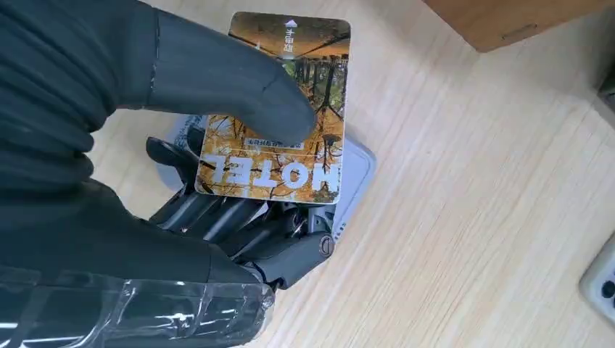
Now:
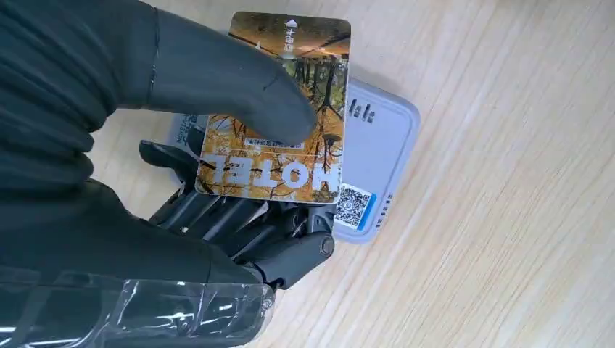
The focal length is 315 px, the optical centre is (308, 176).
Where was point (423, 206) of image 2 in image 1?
[370, 233]
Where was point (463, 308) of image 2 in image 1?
[403, 327]
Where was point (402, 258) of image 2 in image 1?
[350, 279]
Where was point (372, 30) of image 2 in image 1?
hidden
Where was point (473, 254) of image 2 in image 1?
[412, 278]
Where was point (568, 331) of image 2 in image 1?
out of view
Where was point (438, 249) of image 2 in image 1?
[382, 272]
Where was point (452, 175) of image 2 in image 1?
[394, 208]
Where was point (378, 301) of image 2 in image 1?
[328, 320]
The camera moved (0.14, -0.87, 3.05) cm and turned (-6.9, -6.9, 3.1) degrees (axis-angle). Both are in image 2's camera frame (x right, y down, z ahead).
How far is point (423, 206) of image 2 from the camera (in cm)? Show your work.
Same point in image 1: (370, 233)
Lens distortion: small
Corrected for the turn = (370, 233) rotated by (6.9, 6.9, -3.1) degrees = (411, 191)
Shift in y = 191 − 206 = -15 px
Pixels from centre = 191 − 176 = 15 px
Depth = (focal length × move down − pixels from centre × move ahead) / shift = (315 × (-0.87) − 15 × 3.05) / (-15) = (-274.05 − 45.75) / (-15) = -319.8 / (-15) = 21.3 cm
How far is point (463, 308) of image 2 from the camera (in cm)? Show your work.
Same point in image 1: (403, 327)
Lens distortion: small
Corrected for the turn = (403, 327) rotated by (6.9, 6.9, -3.1) degrees = (448, 282)
Shift in y = 282 − 308 = -26 px
Pixels from centre = 282 − 176 = 106 px
Depth = (focal length × move down − pixels from centre × move ahead) / shift = (315 × (-0.87) − 106 × 3.05) / (-26) = (-274.05 − 323.3) / (-26) = -597.35 / (-26) = 23.0 cm
